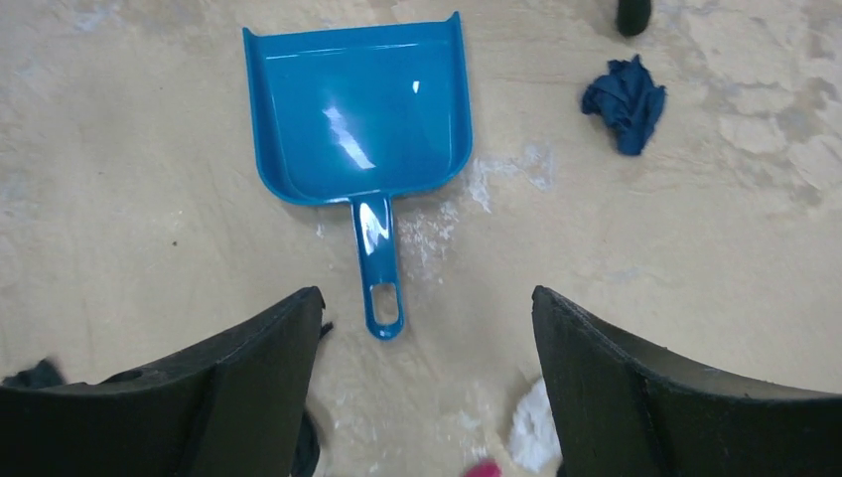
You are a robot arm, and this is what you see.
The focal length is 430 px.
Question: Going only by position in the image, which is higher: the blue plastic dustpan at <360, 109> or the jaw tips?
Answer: the blue plastic dustpan at <360, 109>

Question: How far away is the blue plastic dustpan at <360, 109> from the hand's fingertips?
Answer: approx. 155 millimetres

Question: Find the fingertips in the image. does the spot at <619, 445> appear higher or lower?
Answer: lower

